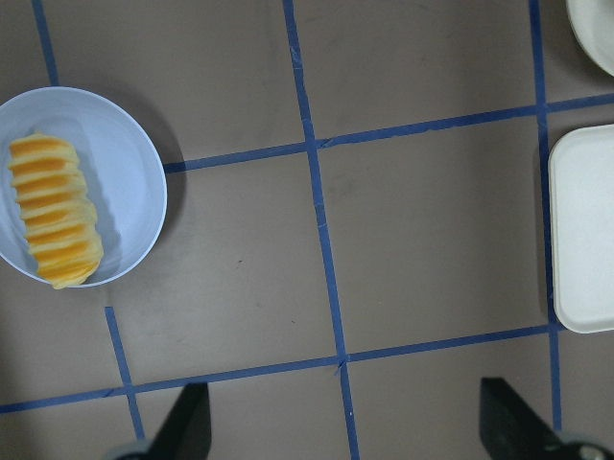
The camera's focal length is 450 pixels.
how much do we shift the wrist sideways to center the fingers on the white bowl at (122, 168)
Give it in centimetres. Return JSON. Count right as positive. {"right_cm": -20.7}
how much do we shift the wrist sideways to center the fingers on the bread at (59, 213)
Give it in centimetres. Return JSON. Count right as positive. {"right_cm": -25.3}
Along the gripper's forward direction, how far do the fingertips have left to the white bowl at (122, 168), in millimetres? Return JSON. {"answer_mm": 316}
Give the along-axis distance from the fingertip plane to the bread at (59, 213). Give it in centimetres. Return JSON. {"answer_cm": 27.4}
